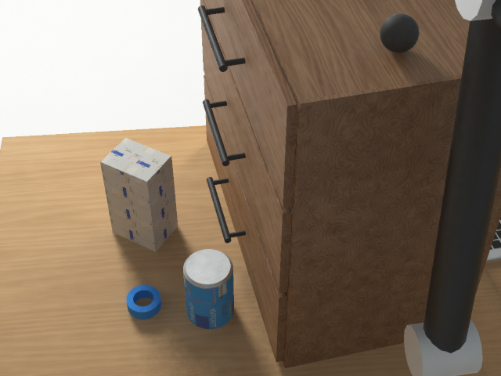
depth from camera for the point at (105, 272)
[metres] 1.34 meters
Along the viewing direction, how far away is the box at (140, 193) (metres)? 1.28 meters
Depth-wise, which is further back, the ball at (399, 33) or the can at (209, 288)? The can
